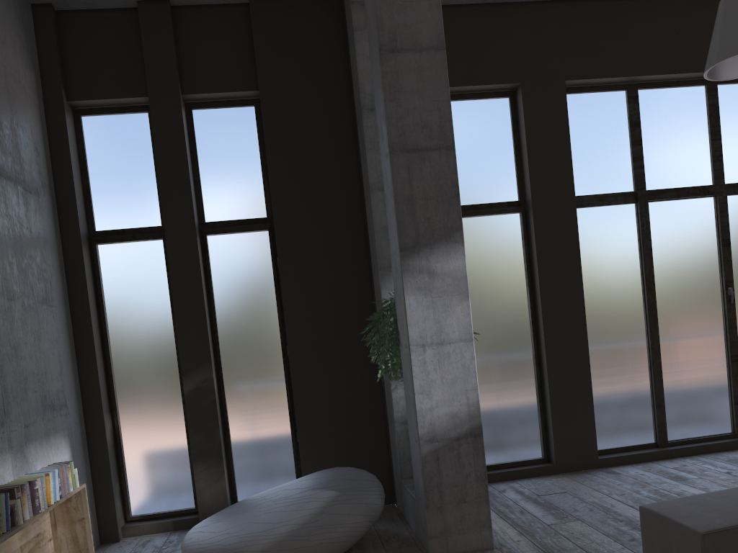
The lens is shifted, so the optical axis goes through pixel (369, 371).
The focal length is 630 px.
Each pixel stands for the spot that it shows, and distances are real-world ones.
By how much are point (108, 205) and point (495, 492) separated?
4875 mm

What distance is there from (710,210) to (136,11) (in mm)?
6524

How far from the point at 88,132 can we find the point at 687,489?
22.1 ft

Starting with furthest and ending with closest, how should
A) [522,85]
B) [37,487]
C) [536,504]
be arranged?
[522,85], [536,504], [37,487]

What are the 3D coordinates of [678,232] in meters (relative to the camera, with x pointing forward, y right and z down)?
(7.29, 3.57, -1.61)

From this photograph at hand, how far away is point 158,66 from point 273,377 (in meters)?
3.19

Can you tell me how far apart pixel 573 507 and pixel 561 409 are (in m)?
1.53

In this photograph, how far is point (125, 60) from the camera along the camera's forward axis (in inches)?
240

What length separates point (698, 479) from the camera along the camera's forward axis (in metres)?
6.17

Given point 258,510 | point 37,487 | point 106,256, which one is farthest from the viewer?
point 106,256

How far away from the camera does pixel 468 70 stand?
6.71 meters

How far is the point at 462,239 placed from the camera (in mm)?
4738

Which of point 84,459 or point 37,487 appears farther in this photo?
point 84,459

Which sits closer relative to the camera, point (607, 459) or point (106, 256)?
point (106, 256)

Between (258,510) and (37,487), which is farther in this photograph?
(258,510)

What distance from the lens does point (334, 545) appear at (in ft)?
15.1

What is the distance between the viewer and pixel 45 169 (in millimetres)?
5754

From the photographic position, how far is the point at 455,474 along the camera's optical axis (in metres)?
4.80

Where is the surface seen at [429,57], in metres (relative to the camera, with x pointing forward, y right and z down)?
(4.66, 0.45, -2.31)

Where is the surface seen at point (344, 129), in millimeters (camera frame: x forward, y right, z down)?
(6267, -247, -2399)

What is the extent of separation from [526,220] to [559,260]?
1.91 feet

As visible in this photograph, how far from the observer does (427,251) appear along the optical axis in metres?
4.71

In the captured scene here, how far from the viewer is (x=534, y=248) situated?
22.7 ft
